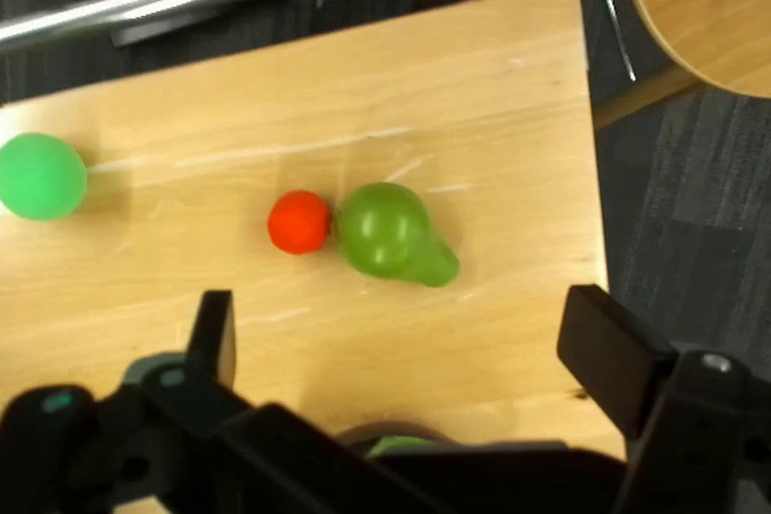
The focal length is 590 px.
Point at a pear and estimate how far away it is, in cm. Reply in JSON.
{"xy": [387, 234], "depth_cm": 38.7}
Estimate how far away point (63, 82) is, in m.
1.263
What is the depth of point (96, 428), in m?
0.104
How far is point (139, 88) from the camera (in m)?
0.432
